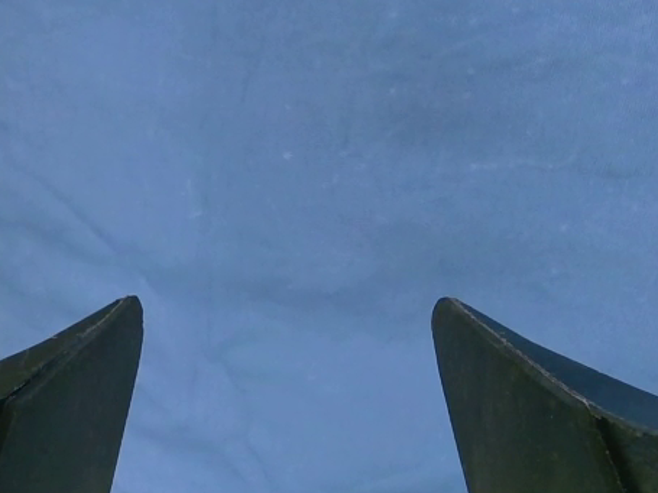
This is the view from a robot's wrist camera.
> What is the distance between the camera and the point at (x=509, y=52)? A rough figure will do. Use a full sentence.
The image puts the point at (x=509, y=52) at a depth of 224 millimeters.
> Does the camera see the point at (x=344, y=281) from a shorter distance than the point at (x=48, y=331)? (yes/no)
Yes.
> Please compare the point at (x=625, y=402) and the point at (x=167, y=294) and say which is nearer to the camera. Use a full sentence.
For the point at (x=625, y=402) versus the point at (x=167, y=294), closer to the camera is the point at (x=625, y=402).
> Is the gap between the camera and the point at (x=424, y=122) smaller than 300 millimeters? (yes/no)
Yes.
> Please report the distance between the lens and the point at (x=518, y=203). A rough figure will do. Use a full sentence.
The point at (x=518, y=203) sits 244 millimeters from the camera.
